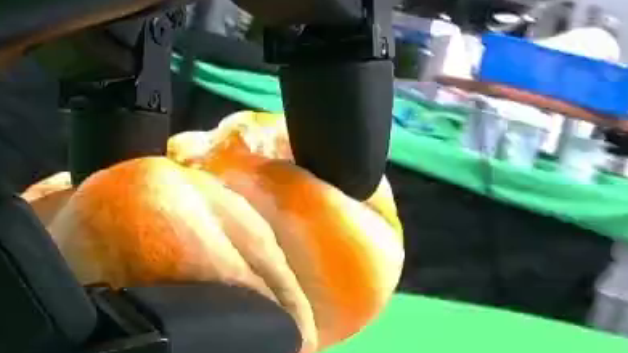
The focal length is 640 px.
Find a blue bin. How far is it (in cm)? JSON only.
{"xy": [598, 85], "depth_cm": 86.9}
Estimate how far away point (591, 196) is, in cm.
80.8
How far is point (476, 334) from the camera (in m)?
0.460
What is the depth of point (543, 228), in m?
0.817
